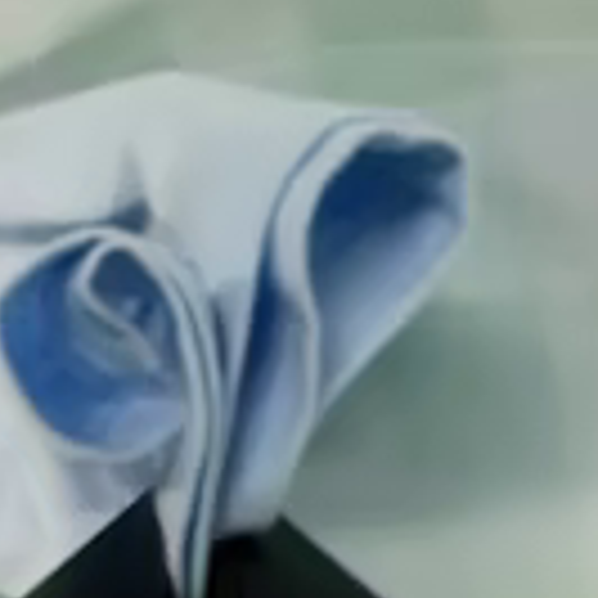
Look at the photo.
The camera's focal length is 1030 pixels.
### What's the depth to the spot at (564,433)? Reply in plain English.
I'd estimate 20.0 cm.

### What distance is the spot at (424,119) from the camera at? Reply in plain English.
About 19.7 cm.

### What is the direct line distance between the spot at (424,438) and the spot at (586,528)? Reply in plain English.
approx 3.6 cm

### What's the camera's distance to the spot at (150,6)? Reply in plain English.
23.0 cm.

### Which is farther out, the spot at (424,438) or the spot at (474,2)? Reply in plain English.
The spot at (424,438) is further.

### I need the actual distance from the spot at (559,155) to the spot at (564,433), not the on-screen one. Reply in plain English.
Around 5.3 cm, point to point.

### How much distance lies between the spot at (424,119) and the spot at (150,6), point to point? Reply in plain English.
The distance is about 7.3 cm.

